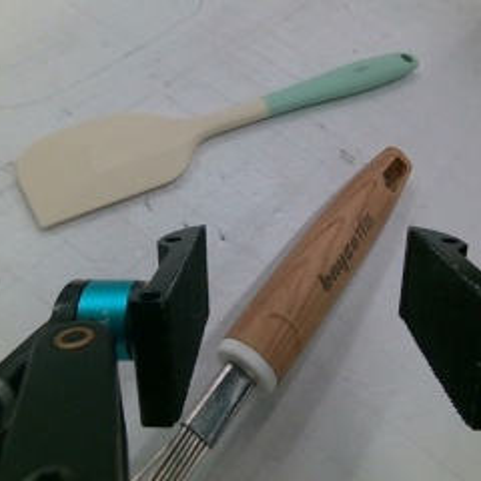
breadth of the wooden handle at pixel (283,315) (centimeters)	2.1
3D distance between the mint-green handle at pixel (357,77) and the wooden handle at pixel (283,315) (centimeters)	14.4
